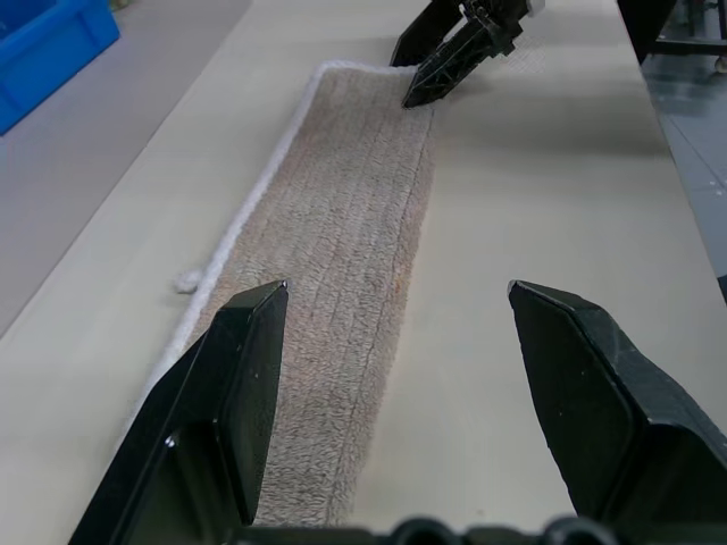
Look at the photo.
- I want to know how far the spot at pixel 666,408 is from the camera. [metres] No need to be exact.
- About 0.06 metres
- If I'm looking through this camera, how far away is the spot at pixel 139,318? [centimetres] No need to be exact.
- About 24 centimetres
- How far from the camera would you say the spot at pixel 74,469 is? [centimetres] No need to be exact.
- About 19 centimetres
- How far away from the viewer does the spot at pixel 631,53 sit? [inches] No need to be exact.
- About 14 inches
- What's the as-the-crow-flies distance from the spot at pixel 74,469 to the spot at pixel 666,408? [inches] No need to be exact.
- About 9 inches
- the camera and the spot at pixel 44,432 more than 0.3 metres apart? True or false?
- False
